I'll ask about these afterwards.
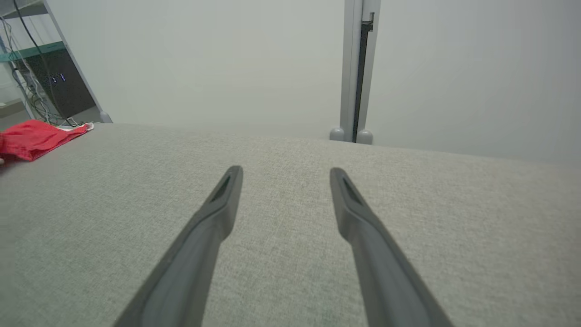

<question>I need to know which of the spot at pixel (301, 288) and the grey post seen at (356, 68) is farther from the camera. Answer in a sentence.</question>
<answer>Comparing how far the spot at pixel (301, 288) and the grey post seen at (356, 68) are from the camera, the farther is the grey post seen at (356, 68).</answer>
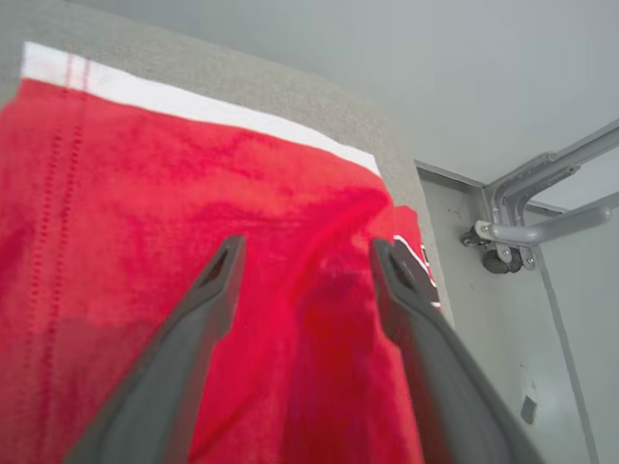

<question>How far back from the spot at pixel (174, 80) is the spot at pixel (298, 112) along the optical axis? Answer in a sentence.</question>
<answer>How much farther the spot at pixel (298, 112) is than the spot at pixel (174, 80) from the camera: 3.9 centimetres.</answer>
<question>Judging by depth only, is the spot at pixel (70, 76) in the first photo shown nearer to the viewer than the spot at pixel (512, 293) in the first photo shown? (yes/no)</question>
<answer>No.</answer>
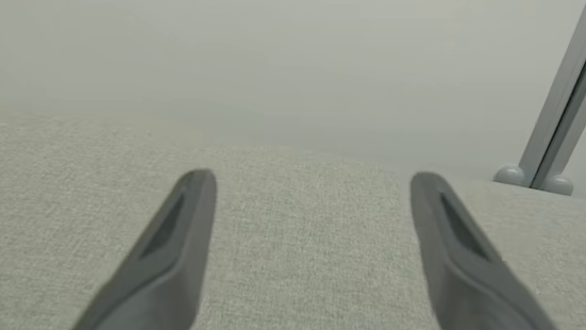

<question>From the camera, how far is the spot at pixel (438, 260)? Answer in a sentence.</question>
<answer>Judging by eye, the spot at pixel (438, 260) is 8.4 centimetres from the camera.</answer>
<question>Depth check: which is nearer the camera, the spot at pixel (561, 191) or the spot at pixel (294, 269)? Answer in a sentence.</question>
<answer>Looking at the spot at pixel (561, 191) and the spot at pixel (294, 269), the camera sits closer to the spot at pixel (294, 269).</answer>
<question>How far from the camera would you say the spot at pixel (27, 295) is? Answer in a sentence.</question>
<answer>Along the camera's viewing axis, the spot at pixel (27, 295) is 25.4 centimetres out.</answer>
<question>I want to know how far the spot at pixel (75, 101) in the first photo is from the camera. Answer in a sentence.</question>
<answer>The depth of the spot at pixel (75, 101) in the first photo is 167.7 centimetres.</answer>
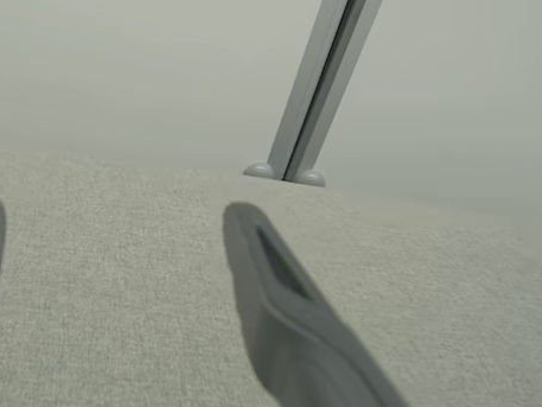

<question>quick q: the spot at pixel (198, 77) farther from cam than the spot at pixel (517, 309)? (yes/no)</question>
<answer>Yes.</answer>
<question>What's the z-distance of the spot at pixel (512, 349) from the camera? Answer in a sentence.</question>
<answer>Measured from the camera, the spot at pixel (512, 349) is 34.2 centimetres away.</answer>
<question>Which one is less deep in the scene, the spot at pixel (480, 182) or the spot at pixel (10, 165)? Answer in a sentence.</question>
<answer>Between the spot at pixel (480, 182) and the spot at pixel (10, 165), the lens is nearest to the spot at pixel (10, 165).</answer>
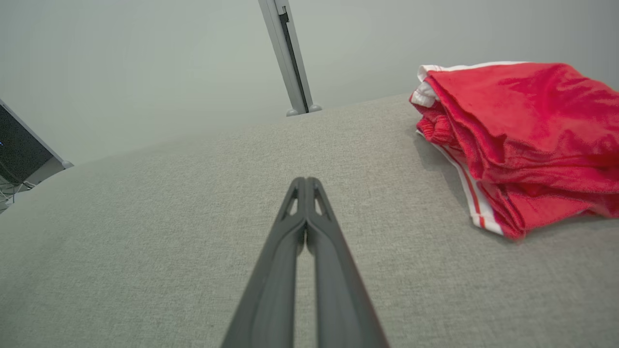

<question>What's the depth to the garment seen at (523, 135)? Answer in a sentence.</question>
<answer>The garment seen at (523, 135) has a depth from the camera of 16.0 centimetres.</answer>
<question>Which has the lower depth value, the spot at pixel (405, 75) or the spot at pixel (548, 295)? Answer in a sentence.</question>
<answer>In the comparison between the spot at pixel (405, 75) and the spot at pixel (548, 295), the closer to the camera is the spot at pixel (548, 295).</answer>
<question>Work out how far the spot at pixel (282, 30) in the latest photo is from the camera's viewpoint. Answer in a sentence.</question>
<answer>Judging by eye, the spot at pixel (282, 30) in the latest photo is 58.3 centimetres from the camera.</answer>
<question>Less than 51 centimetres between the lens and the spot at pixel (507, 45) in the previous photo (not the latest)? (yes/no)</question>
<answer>No.</answer>
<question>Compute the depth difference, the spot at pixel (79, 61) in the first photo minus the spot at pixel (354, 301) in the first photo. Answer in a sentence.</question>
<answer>The depth of the spot at pixel (79, 61) in the first photo exceeds that of the spot at pixel (354, 301) in the first photo by 66.6 centimetres.</answer>
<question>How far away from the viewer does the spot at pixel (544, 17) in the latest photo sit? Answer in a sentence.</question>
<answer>The estimated depth of the spot at pixel (544, 17) in the latest photo from the camera is 50.5 centimetres.</answer>
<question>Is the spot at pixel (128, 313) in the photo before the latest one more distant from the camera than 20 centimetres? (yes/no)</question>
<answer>Yes.</answer>
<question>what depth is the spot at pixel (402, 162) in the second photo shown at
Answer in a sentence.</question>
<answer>The depth of the spot at pixel (402, 162) in the second photo shown is 28.0 centimetres.</answer>
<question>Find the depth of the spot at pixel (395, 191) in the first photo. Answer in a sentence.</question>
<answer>Seen from the camera, the spot at pixel (395, 191) in the first photo lies at a depth of 21.0 centimetres.</answer>
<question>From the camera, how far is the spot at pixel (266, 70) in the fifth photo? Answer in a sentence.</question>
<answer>From the lens, the spot at pixel (266, 70) in the fifth photo is about 63.8 centimetres away.</answer>
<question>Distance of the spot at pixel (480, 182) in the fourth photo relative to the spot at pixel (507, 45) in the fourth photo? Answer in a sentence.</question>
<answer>A string stretched from the spot at pixel (507, 45) in the fourth photo to the spot at pixel (480, 182) in the fourth photo would measure 18.9 centimetres.</answer>
